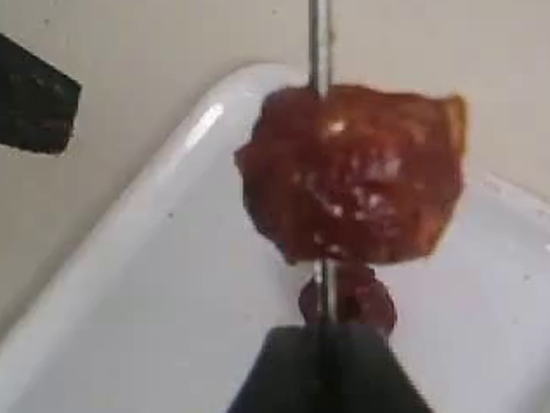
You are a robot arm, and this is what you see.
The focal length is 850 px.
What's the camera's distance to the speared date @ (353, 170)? 9.7 cm.
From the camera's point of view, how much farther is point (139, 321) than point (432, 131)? 21.7 cm.
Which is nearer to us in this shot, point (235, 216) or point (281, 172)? Point (281, 172).
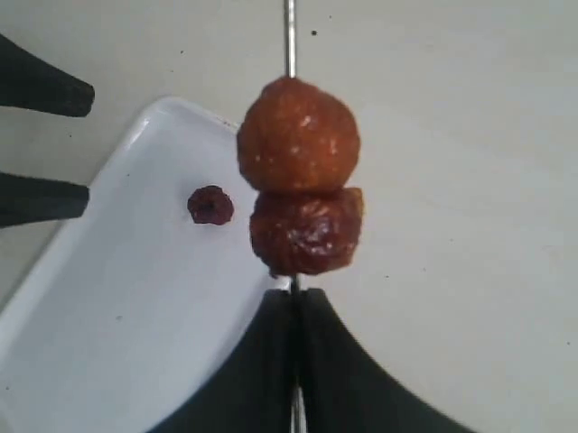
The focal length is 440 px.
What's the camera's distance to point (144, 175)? 34.6 cm.
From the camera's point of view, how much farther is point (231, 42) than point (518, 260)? 13.6 cm.
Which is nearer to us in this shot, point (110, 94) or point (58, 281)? Point (58, 281).
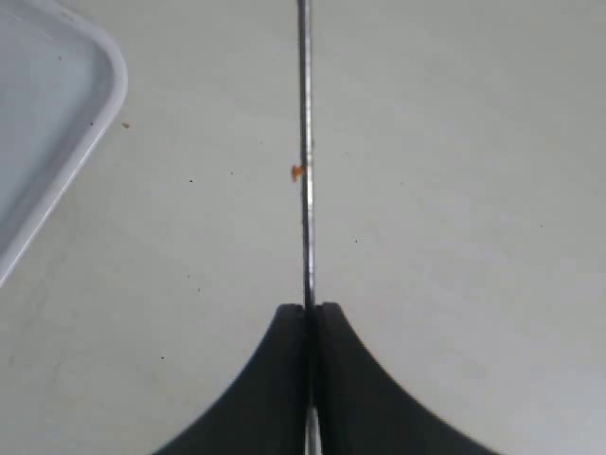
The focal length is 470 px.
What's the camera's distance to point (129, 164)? 22.9 cm.
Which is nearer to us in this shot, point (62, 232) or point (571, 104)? Point (62, 232).
